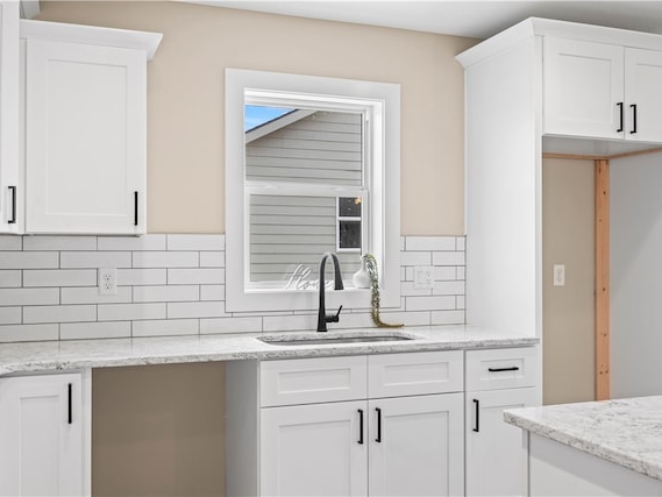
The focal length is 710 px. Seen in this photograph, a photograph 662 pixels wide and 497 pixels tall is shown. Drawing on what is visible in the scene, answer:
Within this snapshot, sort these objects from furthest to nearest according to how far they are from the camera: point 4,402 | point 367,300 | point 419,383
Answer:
point 367,300, point 419,383, point 4,402

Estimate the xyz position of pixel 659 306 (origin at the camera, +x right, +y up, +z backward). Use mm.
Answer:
(1773, -314, -3827)

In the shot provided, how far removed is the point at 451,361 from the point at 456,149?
1.28m

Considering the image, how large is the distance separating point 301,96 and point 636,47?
1.66 metres

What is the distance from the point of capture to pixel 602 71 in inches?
134

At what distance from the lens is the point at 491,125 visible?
3644mm

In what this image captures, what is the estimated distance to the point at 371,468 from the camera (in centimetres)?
298

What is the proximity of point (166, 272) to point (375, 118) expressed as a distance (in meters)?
1.37

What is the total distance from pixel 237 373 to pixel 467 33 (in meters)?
2.18

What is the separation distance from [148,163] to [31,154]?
0.59 metres

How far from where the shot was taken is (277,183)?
142 inches

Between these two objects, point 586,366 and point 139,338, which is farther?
point 586,366

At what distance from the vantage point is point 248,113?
140 inches

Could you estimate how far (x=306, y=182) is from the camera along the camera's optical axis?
3676 mm

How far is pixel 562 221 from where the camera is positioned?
4112 mm

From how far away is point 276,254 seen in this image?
11.8ft

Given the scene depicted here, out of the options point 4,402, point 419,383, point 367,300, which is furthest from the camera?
point 367,300

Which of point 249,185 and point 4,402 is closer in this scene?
point 4,402

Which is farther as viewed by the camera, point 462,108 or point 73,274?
point 462,108

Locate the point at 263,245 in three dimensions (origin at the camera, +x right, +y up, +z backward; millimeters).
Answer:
(-341, 18, -3584)

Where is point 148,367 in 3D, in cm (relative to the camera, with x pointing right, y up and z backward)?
(-84, -55, -327)

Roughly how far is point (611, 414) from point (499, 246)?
197cm

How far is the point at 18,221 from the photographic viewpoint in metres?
2.74
